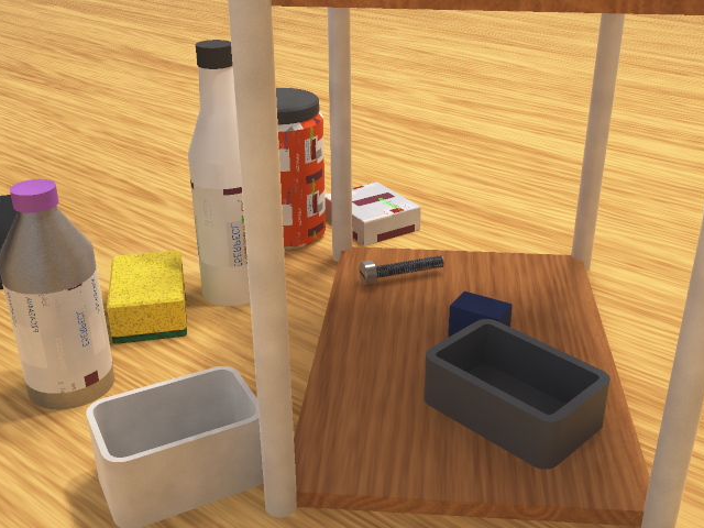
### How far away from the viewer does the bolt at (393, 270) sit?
About 77.6 centimetres.

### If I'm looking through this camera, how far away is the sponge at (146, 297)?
That's 71.2 centimetres.

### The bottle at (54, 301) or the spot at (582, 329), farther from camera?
Probably the spot at (582, 329).

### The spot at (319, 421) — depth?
The depth is 60.1 centimetres.

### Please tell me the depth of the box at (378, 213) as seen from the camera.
Roughly 88.4 centimetres.

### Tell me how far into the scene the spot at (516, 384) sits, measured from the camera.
63.3 centimetres or so.

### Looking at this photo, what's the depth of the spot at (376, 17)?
Looks like 193.7 centimetres.

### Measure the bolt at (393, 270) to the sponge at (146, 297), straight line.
Best guess: 22.1 centimetres.

